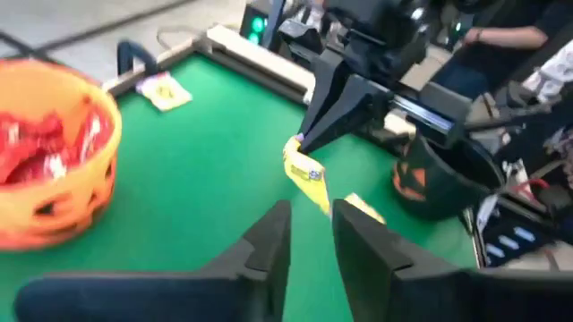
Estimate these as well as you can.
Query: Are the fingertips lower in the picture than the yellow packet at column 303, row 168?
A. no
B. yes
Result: B
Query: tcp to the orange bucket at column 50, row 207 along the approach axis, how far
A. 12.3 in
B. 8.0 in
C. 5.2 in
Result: C
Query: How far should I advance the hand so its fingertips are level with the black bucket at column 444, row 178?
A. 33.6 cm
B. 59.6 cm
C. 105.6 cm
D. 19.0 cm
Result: A
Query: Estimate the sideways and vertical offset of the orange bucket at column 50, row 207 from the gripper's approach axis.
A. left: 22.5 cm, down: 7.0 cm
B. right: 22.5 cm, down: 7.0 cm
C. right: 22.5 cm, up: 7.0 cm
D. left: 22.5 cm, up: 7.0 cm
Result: A
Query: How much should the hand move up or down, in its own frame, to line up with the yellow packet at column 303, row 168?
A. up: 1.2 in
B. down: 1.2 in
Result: B
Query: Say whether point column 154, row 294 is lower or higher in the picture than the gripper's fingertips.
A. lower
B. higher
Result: A
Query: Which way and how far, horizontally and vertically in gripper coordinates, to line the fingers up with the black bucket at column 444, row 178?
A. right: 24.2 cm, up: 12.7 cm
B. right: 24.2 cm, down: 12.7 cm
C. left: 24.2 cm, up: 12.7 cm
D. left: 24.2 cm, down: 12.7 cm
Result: B
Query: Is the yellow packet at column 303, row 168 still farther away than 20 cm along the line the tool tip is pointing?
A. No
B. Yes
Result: A
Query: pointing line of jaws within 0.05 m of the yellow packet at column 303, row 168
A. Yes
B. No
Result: A
